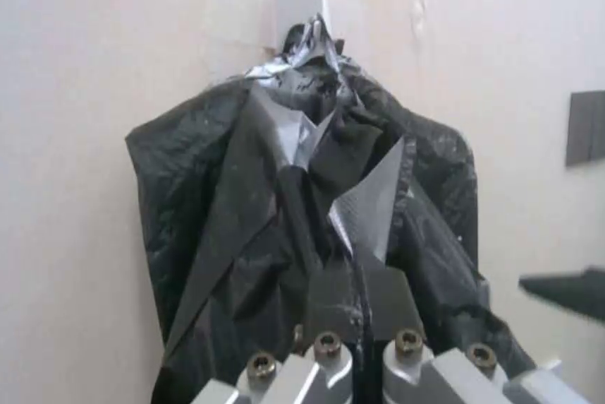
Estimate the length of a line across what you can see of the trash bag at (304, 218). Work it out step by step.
True size: about 26.9 cm
Edge pixels: (147, 253), (476, 182)
Apparent size = sqrt((476 - 147)^2 + (253 - 182)^2) = 337 px
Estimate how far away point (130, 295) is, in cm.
28.7
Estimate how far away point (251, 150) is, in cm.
22.8
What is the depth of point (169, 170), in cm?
23.4
